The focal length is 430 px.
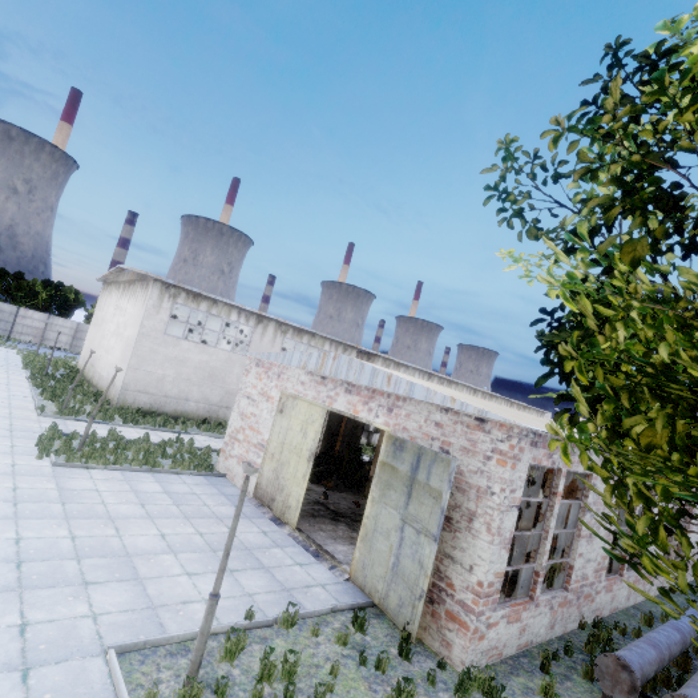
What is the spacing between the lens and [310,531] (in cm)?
1357

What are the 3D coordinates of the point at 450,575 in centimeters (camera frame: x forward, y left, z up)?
(910, -215, -483)

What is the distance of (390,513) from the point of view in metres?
10.4

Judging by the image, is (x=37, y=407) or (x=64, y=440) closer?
(x=64, y=440)

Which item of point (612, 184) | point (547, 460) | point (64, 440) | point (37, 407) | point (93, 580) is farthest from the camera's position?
point (37, 407)

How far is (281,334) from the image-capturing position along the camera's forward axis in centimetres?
3050

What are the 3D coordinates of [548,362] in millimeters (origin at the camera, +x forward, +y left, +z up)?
(4826, -2256, -154)

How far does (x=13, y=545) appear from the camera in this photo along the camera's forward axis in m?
8.68

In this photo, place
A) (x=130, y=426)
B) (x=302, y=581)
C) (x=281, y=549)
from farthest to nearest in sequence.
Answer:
(x=130, y=426) > (x=281, y=549) > (x=302, y=581)

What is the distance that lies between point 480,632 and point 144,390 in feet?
73.3

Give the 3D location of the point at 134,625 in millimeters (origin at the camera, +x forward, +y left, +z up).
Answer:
(7311, 3678, -4751)

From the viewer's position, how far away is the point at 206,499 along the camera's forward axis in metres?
14.2

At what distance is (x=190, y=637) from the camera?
23.9ft

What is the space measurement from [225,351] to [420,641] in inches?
868

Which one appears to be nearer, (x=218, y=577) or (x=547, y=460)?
(x=218, y=577)

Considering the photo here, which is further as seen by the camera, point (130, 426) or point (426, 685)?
point (130, 426)

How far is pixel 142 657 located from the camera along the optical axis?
6.65 metres

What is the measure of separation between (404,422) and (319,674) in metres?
5.60

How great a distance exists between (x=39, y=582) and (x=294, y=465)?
739cm

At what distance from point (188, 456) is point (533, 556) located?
13342 millimetres

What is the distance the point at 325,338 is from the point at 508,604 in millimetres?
24934

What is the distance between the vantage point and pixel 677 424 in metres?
2.57

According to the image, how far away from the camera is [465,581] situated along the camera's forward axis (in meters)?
8.81
